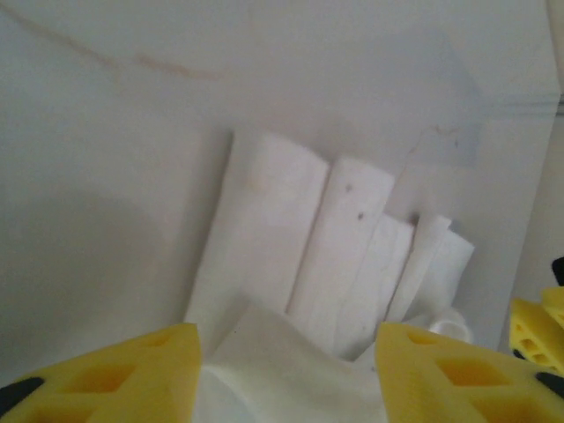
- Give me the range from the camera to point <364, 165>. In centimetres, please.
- 16.6cm.
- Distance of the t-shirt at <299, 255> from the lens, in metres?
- 0.153m.
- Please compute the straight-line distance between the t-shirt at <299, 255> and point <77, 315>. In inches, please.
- 3.5in.
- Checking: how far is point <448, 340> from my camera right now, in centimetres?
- 7.8cm.
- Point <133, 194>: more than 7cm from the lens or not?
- Yes.
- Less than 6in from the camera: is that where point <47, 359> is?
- Yes.
